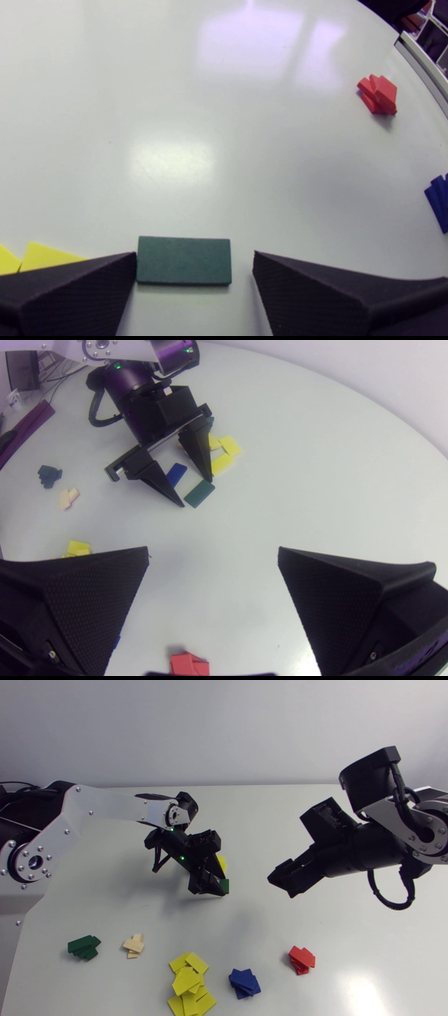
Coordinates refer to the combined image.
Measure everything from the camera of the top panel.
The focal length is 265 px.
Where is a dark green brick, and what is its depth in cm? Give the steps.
Pixel: (183, 267)
Edge pixels: (136, 260), (231, 263)
Size in pixels = sqrt((231 - 136)**2 + (263 - 260)**2) = 95 px
True size ~ 4.2 cm
Distance from the camera = focal length * true size / size in pixels = 265 * 4.2 / 95 = 11.7 cm
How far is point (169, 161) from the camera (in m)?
0.143
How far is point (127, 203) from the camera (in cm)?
12.9
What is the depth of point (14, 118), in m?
0.150
